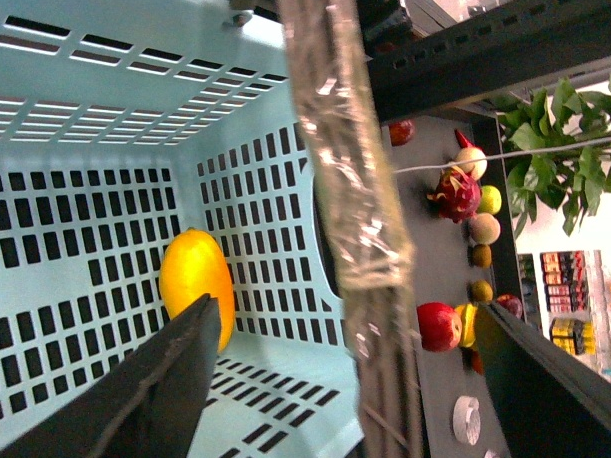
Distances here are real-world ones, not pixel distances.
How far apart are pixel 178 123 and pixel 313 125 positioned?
10.66 inches

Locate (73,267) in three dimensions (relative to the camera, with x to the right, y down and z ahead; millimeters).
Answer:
(-184, 30, 315)

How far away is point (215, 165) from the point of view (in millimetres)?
378

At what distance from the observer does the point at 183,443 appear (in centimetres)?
8.7

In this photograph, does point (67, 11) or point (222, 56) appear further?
point (222, 56)

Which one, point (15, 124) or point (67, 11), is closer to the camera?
point (67, 11)

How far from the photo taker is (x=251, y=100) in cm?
31.8

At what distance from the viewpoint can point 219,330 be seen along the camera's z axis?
0.375 feet

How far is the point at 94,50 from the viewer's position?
0.19 metres

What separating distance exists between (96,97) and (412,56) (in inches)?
15.41

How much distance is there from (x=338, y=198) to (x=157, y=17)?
15.6 cm

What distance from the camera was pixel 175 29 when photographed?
19.8cm

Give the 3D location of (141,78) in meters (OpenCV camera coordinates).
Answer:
(-0.096, -0.088, 0.233)

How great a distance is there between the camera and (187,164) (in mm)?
392

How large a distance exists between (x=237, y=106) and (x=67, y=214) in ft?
0.52

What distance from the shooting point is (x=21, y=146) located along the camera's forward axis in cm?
27.8

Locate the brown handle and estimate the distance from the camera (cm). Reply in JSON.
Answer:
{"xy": [355, 191], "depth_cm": 8.2}

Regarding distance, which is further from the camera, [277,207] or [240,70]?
[277,207]
